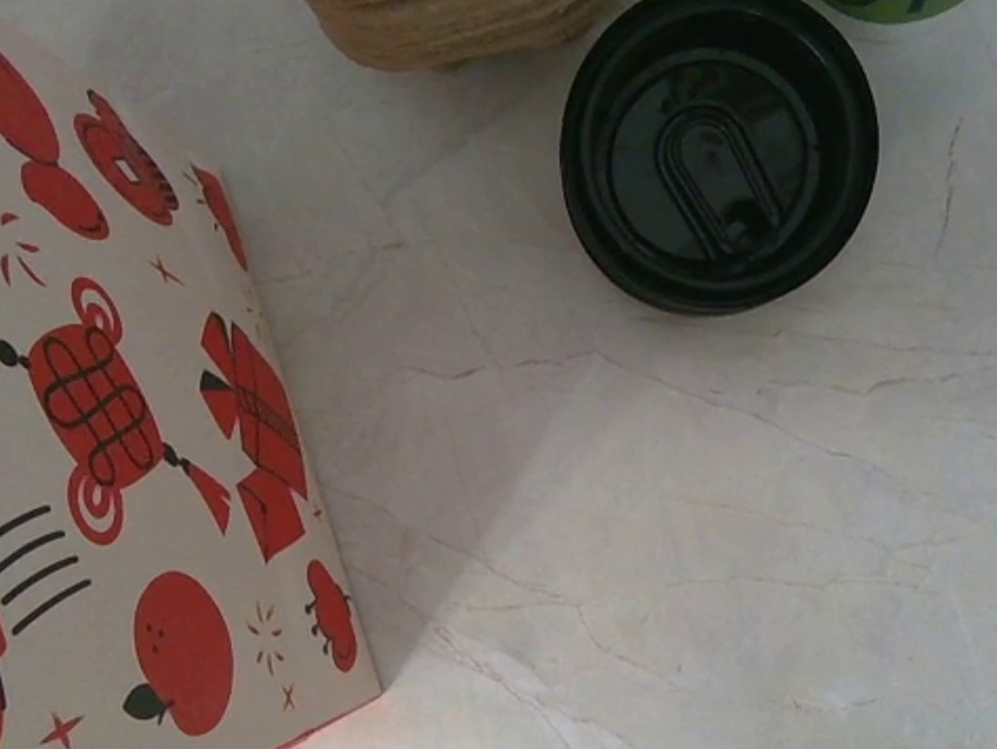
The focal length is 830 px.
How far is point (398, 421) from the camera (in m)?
0.296
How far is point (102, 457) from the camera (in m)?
0.176
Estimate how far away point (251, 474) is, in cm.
24.1
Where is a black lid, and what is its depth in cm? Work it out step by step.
Location: (716, 144)
Opposite edges: (560, 151), (878, 151)
Apparent size = 878 − 560 = 318 px
True size ≈ 9.2 cm
Depth = focal length × true size ÷ apparent size = 830 × 9.2 ÷ 318 = 24.0 cm
